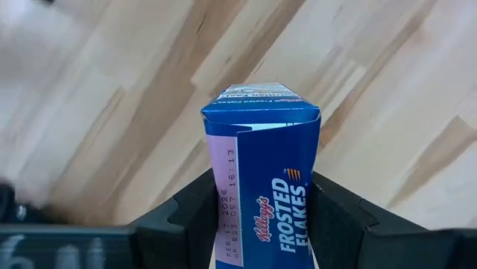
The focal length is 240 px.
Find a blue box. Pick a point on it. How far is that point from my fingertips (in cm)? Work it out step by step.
Where the fingertips would meet: at (262, 178), depth ≈ 11.0 cm
Blue box: at (262, 120), depth ≈ 8.1 cm
Ahead = object depth − fingertip depth = 8.1 − 11.0 = -2.9 cm
Right of the fingertips ≈ -0.3 cm
Down from the fingertips ≈ -2.4 cm
Total distance = √(ahead² + right² + down²) = √((-2.9)² + (-0.3)² + (-2.4)²) = 3.8 cm
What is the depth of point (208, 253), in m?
0.082
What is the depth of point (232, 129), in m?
0.082
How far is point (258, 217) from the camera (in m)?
0.089
